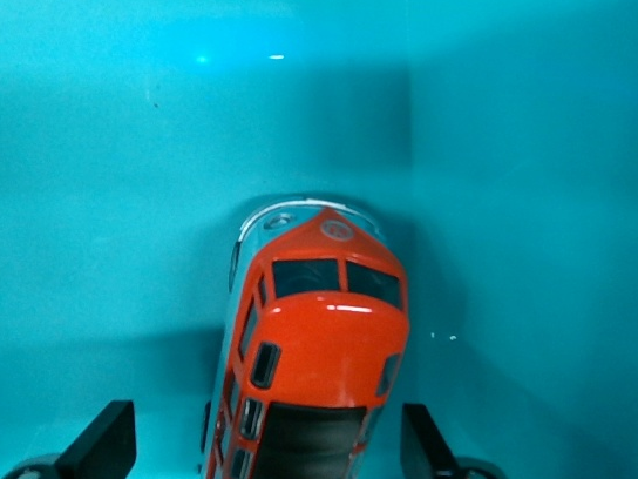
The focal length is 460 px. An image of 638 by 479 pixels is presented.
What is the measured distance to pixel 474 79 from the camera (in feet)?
0.38

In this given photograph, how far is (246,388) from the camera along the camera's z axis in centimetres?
11.9

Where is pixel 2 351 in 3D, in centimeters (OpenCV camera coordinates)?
(-11.4, 4.0, 15.7)

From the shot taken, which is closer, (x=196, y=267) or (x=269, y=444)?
(x=269, y=444)

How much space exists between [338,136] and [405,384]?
4.42 inches

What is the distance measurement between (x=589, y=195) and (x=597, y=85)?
2.0 centimetres

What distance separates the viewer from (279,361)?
4.51 inches

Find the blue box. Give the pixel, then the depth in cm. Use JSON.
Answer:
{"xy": [65, 200], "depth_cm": 14.1}

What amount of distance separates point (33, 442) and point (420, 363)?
15.9cm

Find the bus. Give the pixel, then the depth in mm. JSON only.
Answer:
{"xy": [317, 364], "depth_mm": 116}

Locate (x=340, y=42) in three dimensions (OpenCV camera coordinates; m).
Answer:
(0.006, -0.060, 0.139)

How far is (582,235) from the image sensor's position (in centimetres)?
9.0

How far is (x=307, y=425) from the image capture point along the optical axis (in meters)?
0.12

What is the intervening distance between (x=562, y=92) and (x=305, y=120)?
0.255ft

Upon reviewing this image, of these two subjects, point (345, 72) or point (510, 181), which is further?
point (345, 72)

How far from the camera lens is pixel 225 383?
13.3 cm

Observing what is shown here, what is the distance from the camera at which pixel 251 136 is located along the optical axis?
145mm

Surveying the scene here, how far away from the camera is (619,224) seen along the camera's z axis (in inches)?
3.21

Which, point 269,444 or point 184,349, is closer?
point 269,444
